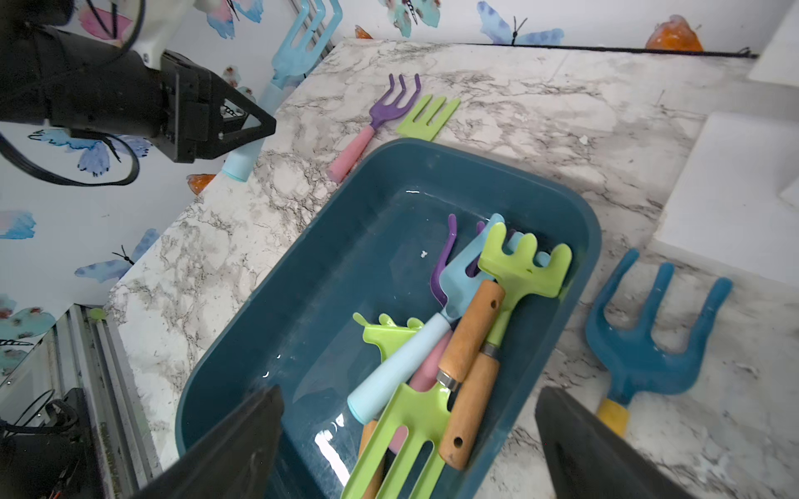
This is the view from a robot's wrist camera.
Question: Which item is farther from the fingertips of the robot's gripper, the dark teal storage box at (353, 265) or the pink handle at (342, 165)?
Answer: the pink handle

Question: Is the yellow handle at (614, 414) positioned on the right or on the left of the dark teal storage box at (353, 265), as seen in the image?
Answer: right

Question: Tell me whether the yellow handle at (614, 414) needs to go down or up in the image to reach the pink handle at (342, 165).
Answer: up

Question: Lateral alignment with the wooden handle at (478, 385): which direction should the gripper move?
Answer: right

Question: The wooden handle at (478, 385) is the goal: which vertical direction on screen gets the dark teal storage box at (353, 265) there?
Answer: down

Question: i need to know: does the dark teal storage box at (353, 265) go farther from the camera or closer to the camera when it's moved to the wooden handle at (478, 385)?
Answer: closer

